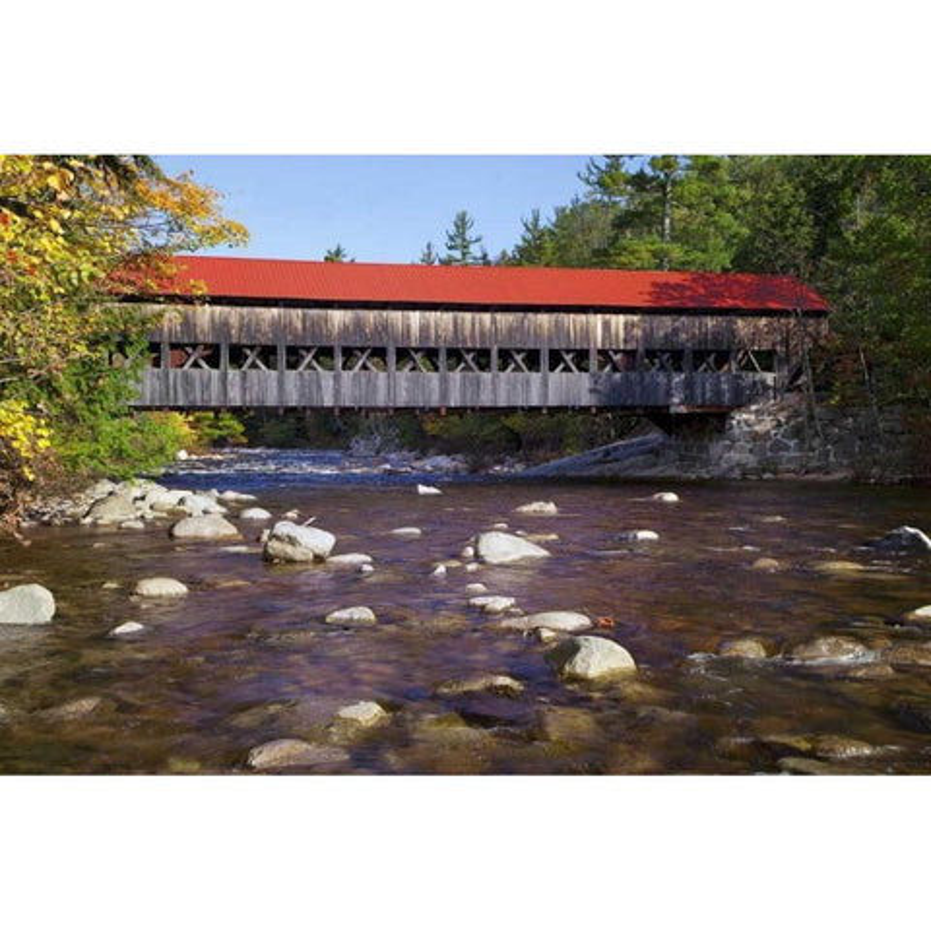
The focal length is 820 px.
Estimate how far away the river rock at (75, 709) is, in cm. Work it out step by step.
Edges: (39, 716), (103, 703)
Actual size ≈ 35.0 cm
Size in the image = √((103 − 39)² + (716 − 703)²) = 65 px
Distance from the camera = focal length × actual size / size in the image = 820 × 35.0 / 65 = 441.5 cm
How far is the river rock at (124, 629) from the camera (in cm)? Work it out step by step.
Edges: (108, 634), (144, 626)
Actual size ≈ 27.6 cm
Size in the image = √((144 − 108)² + (634 − 626)²) = 37 px
Distance from the camera = focal length × actual size / size in the image = 820 × 27.6 / 37 = 611.7 cm
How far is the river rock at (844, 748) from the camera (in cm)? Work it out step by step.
Edges: (812, 745), (875, 751)
Actual size ≈ 29.8 cm
Size in the image = √((875 − 812)² + (751 − 745)²) = 63 px
Distance from the camera = focal length × actual size / size in the image = 820 × 29.8 / 63 = 387.9 cm
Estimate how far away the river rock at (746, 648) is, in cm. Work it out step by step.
Edges: (717, 649), (768, 652)
Actual size ≈ 34.0 cm
Size in the image = √((768 − 717)² + (652 − 649)²) = 51 px
Distance from the camera = focal length × actual size / size in the image = 820 × 34.0 / 51 = 546.7 cm
